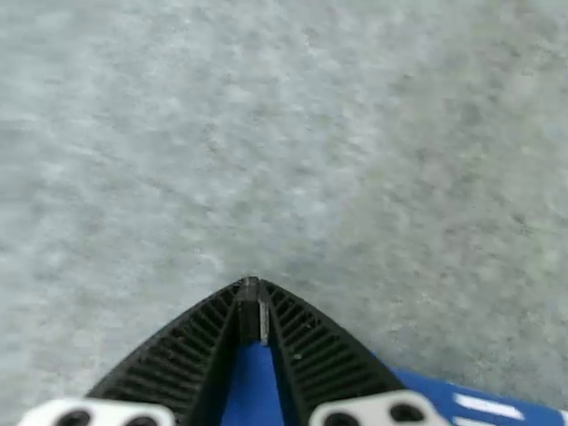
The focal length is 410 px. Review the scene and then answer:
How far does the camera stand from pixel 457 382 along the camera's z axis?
13.2cm

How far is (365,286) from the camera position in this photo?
12.7 centimetres

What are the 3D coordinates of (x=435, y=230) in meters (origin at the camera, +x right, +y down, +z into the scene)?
(0.047, 0.005, 0.129)

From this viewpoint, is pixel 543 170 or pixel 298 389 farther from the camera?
pixel 543 170

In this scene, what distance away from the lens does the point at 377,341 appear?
128 mm

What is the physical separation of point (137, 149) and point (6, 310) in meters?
0.059

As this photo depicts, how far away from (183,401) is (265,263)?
0.051 metres

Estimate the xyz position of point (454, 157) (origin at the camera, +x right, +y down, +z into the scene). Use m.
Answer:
(0.053, -0.017, 0.130)

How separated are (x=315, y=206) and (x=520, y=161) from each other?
0.219 ft

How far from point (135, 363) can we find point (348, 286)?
0.214 feet

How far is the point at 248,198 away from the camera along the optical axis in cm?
12.2

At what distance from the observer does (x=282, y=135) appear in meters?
0.123

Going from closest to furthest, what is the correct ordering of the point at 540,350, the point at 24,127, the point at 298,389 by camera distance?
the point at 298,389
the point at 24,127
the point at 540,350

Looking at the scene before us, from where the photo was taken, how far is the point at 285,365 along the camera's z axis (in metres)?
0.089

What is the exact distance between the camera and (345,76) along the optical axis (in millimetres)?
125

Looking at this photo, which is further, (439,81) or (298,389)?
(439,81)

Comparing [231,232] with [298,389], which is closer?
[298,389]

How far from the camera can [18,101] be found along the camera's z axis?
114mm

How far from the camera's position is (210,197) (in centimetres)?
12.1

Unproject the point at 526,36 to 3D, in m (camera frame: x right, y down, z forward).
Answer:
(0.076, -0.056, 0.131)

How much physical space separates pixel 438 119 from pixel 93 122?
0.337 ft

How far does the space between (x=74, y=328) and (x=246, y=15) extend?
0.339ft

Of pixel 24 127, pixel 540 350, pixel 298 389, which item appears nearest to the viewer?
pixel 298 389
